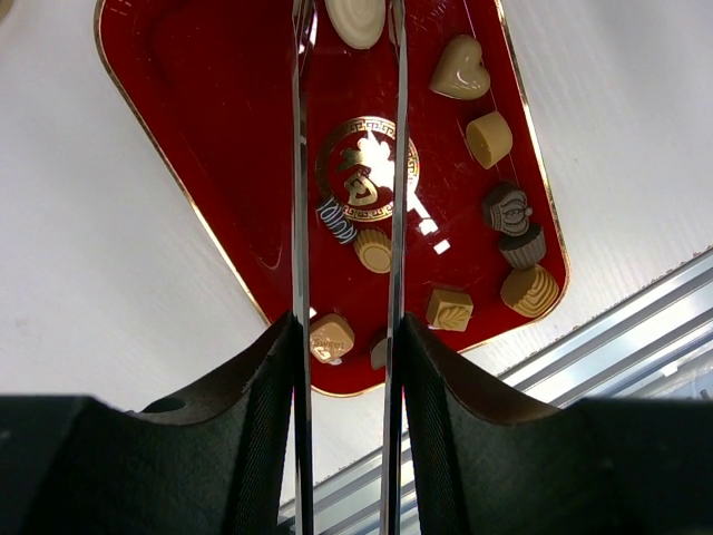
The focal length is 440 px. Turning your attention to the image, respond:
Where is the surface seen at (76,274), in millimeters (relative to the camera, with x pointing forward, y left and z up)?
(249, 162, -3)

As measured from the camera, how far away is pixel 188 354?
27.6cm

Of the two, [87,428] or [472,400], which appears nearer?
[87,428]

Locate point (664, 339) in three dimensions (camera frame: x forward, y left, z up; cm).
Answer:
(29.4, -20.9, -4.7)

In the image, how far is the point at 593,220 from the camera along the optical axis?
0.256 metres

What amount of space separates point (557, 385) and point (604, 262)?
93 millimetres

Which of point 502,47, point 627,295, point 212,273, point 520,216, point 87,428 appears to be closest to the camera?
point 87,428

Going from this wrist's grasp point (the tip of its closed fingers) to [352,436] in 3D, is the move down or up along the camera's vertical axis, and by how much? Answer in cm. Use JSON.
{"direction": "down", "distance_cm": 10.1}

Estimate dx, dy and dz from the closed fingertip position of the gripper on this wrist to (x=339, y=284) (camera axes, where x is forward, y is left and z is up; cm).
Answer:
(11.1, 0.8, 0.9)

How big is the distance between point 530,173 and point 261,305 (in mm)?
162

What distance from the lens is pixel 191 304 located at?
0.860ft

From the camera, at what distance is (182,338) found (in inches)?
10.67

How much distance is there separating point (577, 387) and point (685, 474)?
31.3cm

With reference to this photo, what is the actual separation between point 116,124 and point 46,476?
23.0 cm

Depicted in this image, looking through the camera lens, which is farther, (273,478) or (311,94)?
(311,94)

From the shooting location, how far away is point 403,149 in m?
0.227

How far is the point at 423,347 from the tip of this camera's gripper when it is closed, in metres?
0.046

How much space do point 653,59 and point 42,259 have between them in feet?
1.133

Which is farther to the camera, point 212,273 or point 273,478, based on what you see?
point 212,273

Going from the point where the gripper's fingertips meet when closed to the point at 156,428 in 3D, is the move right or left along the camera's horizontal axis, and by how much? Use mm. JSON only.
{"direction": "left", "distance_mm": 17}

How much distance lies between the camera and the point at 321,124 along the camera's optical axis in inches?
8.79

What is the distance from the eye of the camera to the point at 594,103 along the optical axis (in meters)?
0.229

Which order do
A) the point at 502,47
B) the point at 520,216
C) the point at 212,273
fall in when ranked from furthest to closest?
the point at 212,273, the point at 520,216, the point at 502,47

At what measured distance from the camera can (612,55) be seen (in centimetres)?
22.0

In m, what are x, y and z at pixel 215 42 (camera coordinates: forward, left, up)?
(0.205, 0.067, 0.107)

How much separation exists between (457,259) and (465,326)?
1.58 inches

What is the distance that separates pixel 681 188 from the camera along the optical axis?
0.252 metres
